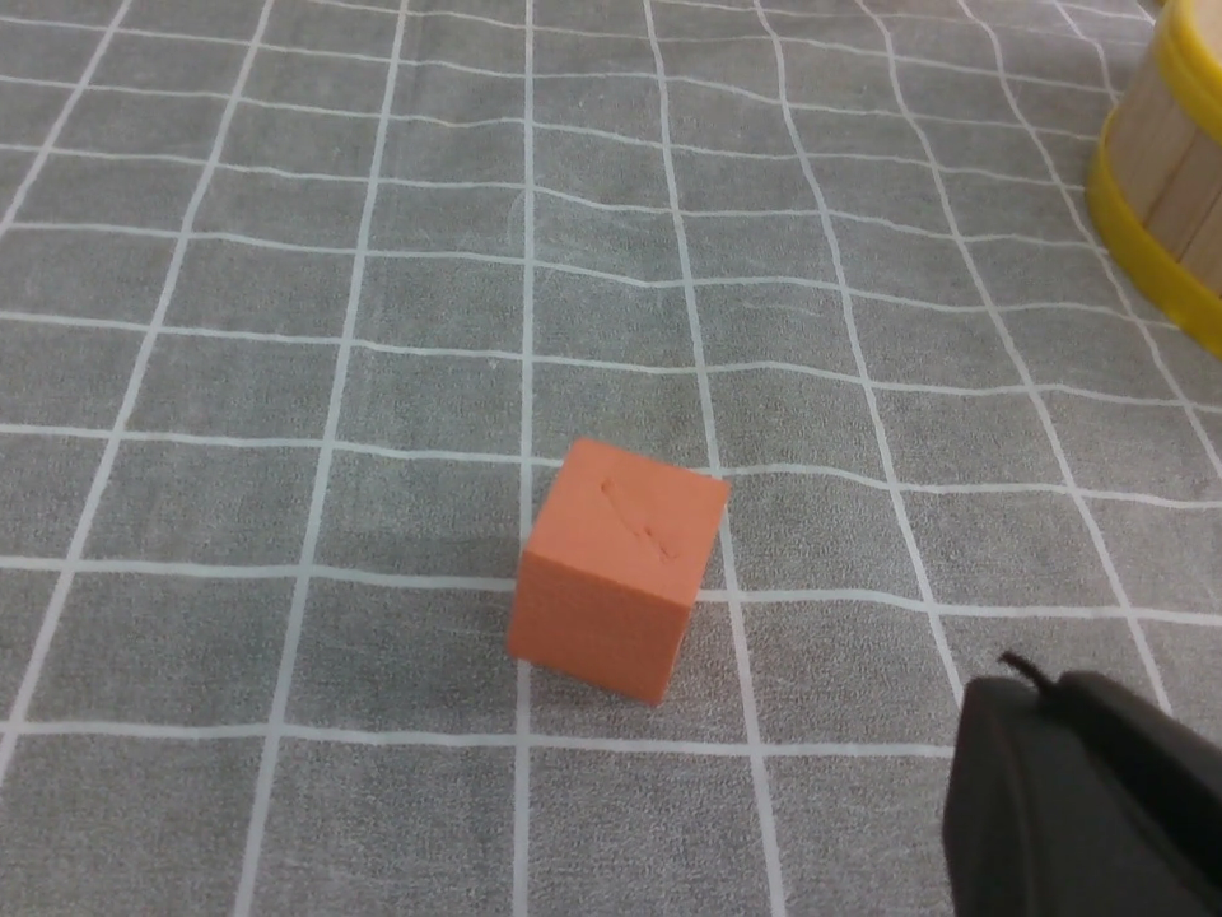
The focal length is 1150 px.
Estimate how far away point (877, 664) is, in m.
0.255
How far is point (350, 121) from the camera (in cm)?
38.2
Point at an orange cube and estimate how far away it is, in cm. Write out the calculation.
Location: (619, 571)
Opposite edges: (578, 678), (646, 457)
Apparent span = √((646 − 578)² + (678 − 457)²) = 231 px
Actual span ≈ 4.9 cm
Distance = focal length × actual span / apparent span = 1150 × 4.9 / 231 = 24.4 cm
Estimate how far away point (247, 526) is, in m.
0.259
